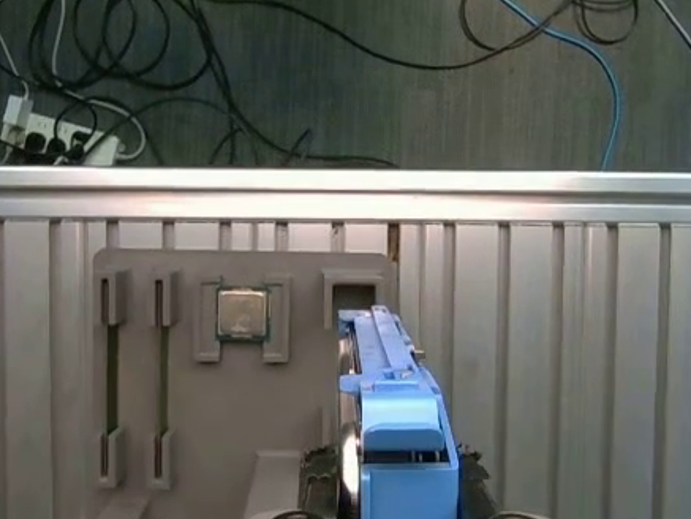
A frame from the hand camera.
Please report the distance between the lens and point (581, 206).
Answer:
45.0 centimeters
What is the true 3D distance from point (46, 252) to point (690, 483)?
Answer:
49.7 centimeters
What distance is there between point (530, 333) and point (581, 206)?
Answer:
9.9 centimeters
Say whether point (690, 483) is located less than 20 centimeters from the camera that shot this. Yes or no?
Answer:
no
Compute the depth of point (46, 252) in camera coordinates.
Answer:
43.8 centimeters
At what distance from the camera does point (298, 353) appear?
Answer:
44.1 centimeters
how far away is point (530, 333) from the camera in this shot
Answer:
45.4 centimeters
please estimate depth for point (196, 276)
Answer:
43.2 centimeters
